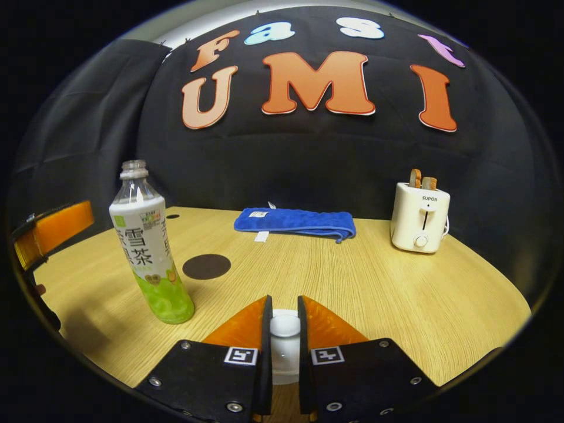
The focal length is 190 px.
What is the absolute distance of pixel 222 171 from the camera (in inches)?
26.96

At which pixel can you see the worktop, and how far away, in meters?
(403, 293), 0.222 meters

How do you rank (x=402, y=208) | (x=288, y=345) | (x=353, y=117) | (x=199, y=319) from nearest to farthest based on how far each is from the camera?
(x=288, y=345)
(x=199, y=319)
(x=402, y=208)
(x=353, y=117)

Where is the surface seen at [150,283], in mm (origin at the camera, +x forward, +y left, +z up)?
(144, 135, -82)

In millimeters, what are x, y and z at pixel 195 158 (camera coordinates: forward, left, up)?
(699, 359, 250)

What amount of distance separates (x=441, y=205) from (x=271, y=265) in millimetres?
379

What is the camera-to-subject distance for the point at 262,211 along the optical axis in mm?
630

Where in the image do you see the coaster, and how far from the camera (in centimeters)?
(205,266), 32.7 centimeters

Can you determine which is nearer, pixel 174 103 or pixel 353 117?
pixel 353 117

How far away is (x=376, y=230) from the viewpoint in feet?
1.657

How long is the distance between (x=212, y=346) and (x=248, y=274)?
0.820 feet

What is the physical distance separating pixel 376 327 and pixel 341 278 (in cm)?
12.5

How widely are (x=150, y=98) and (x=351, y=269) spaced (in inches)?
42.81

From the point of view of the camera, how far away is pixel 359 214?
1.960 feet

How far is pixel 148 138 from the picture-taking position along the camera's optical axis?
68.1cm

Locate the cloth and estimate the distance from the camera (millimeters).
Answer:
(295, 222), 518 millimeters

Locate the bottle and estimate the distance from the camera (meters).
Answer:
(146, 247), 0.134 meters

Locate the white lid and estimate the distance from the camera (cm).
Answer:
[285, 343], 8.8 cm

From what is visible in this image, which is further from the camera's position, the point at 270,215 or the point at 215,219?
the point at 215,219

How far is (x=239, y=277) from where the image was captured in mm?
297

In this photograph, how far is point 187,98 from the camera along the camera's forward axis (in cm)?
59.4

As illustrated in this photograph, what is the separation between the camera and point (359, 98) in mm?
447
